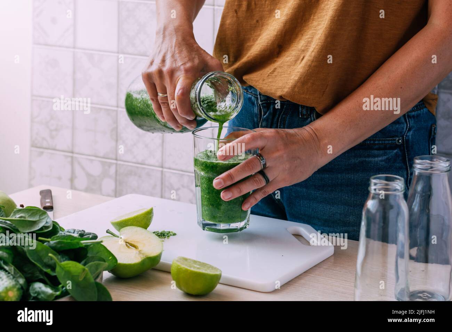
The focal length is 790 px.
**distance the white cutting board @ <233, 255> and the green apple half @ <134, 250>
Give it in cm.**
15.4 cm

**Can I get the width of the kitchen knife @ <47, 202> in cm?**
2.2 cm

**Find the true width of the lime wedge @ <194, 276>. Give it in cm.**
4.4 cm

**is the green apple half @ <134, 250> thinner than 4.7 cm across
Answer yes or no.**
no

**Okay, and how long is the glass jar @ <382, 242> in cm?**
14.8 cm

